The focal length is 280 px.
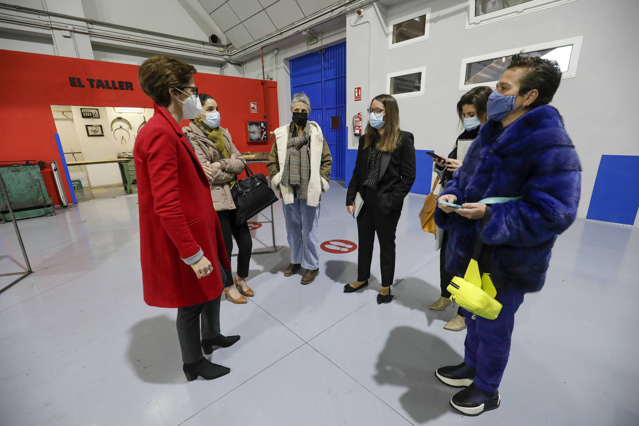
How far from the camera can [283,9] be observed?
7.15 m

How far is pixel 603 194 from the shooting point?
13.4ft

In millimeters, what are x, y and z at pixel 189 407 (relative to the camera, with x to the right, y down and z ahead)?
(-699, 1040, 1485)

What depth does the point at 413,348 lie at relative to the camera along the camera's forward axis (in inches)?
72.9

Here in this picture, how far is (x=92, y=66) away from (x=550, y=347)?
28.7 ft

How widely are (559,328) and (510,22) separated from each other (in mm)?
4759

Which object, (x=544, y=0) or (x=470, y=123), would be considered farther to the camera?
(x=544, y=0)

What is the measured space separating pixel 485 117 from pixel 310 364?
76.8 inches

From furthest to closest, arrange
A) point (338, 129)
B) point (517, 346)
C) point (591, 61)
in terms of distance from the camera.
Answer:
point (338, 129)
point (591, 61)
point (517, 346)

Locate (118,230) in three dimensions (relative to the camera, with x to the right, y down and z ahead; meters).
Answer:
(-3.17, 0.28, 4.37)

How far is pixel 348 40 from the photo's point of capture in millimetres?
6305

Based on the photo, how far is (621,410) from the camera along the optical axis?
1412mm

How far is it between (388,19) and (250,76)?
218 inches

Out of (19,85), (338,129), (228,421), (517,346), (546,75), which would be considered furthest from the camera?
(338,129)

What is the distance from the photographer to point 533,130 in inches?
41.3

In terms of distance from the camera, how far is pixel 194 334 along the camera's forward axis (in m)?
1.52

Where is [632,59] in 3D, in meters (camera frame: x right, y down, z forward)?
(4.06, -1.99, 3.60)

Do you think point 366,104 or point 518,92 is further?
point 366,104

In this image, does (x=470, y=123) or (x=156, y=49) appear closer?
(x=470, y=123)

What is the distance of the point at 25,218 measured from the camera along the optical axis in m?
5.12

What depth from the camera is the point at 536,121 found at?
104 centimetres

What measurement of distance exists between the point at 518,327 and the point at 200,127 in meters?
2.82

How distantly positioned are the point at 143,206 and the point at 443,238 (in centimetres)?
187
